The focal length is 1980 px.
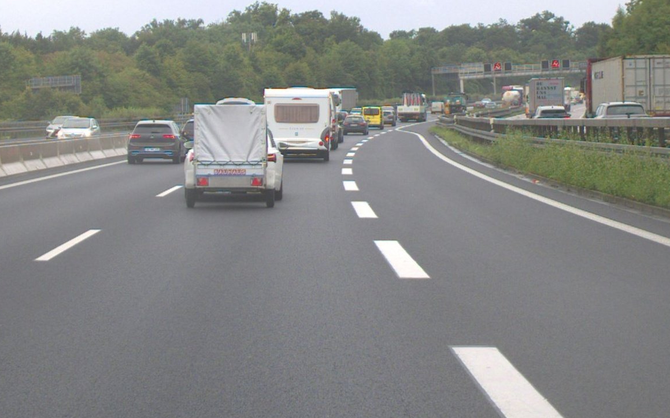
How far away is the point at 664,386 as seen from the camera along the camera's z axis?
1159 cm

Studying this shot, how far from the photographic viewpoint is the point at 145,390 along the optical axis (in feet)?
36.7

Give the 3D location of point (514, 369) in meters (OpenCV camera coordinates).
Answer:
(1.12, 0.99, 12.39)

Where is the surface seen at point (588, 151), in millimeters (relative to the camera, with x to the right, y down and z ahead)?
(5932, -1335, 46464)

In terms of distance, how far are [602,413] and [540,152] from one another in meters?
48.0

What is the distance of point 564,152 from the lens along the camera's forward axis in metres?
51.8

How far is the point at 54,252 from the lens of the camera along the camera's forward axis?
22.9m

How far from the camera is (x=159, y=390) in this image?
11192 mm

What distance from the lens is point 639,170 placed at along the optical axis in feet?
124

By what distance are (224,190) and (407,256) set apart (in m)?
12.1

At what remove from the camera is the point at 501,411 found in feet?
34.4

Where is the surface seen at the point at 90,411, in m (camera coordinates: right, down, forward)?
(-1.28, 1.06, 10.38)

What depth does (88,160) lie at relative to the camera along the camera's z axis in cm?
6236

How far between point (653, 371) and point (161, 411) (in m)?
3.52

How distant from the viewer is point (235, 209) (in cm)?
3338

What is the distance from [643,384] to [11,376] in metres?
3.75
